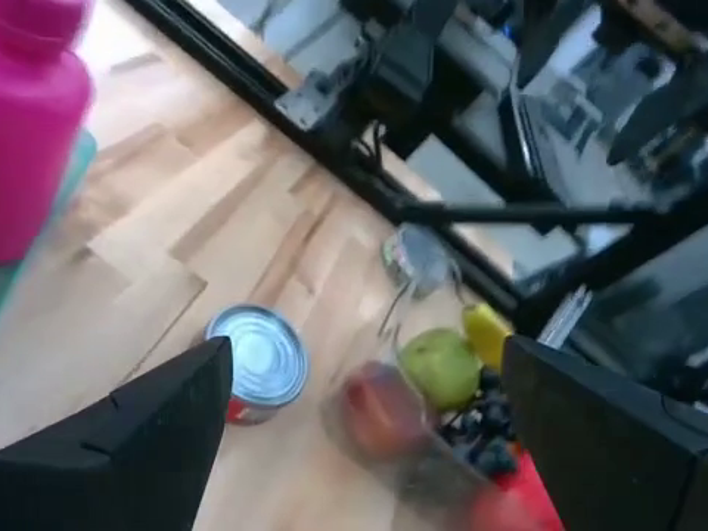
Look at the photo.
A string stretched from the surface at x=611, y=52 to the surface at x=648, y=136 would measure 7.7cm.
From the lens, the surface at x=387, y=117 is about 57.9cm away.
Along the camera's viewing axis, the surface at x=648, y=136 is 23.8cm out.
From where the picture was taken, the surface at x=468, y=401 is about 41.6cm away.
